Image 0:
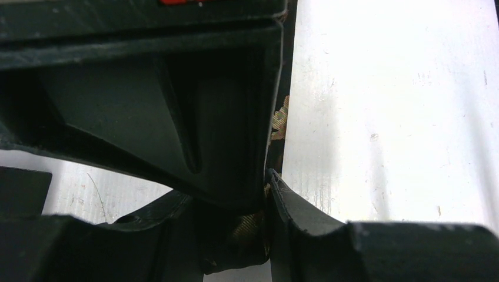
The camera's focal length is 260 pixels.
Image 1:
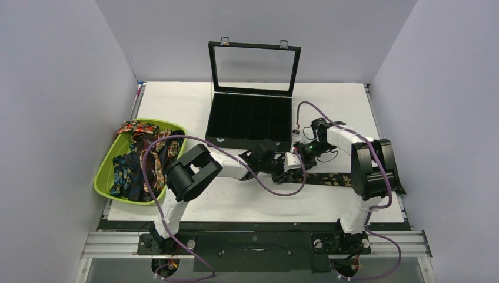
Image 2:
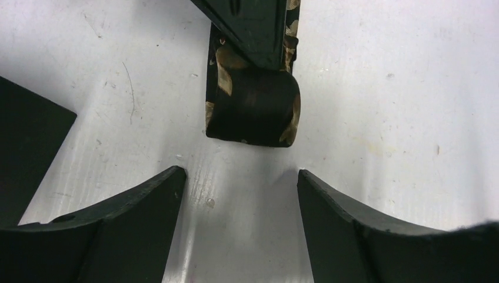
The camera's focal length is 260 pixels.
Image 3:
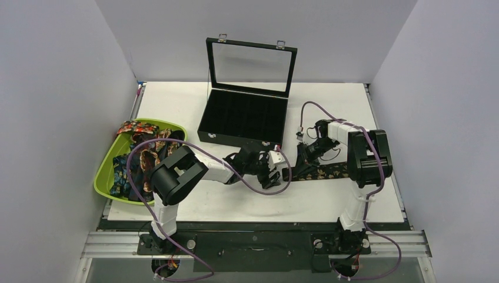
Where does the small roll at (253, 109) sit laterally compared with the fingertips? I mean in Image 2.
right: 0.3 inches

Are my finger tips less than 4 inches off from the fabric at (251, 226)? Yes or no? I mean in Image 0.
yes

